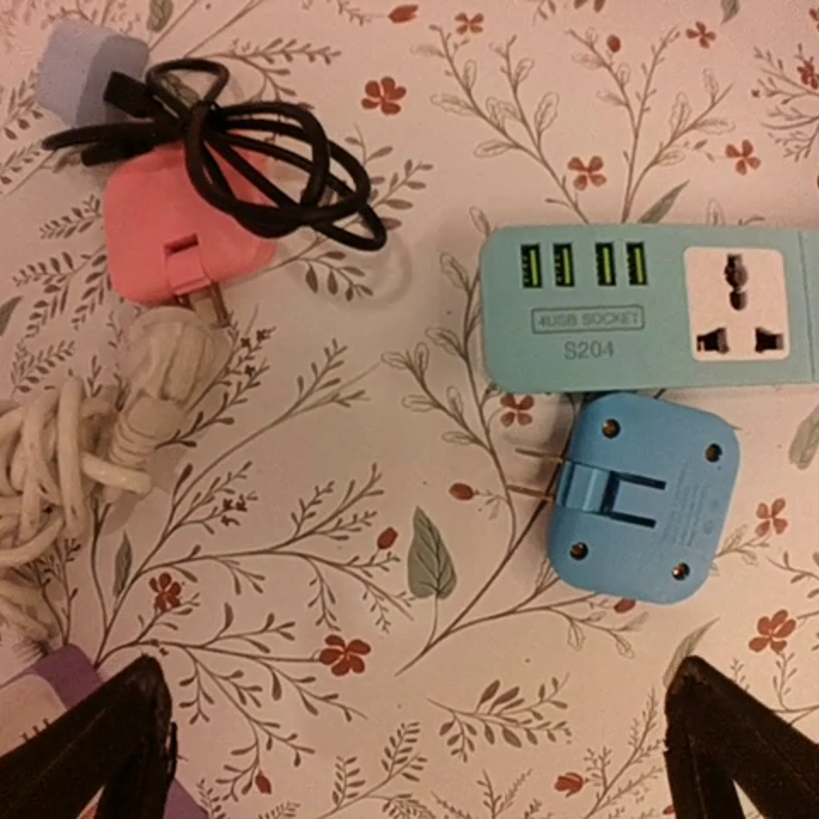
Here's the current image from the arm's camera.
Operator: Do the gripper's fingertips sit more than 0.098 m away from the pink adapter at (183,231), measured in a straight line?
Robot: yes
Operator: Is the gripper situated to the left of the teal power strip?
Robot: yes
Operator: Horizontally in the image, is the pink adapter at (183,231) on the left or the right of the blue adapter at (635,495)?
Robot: left
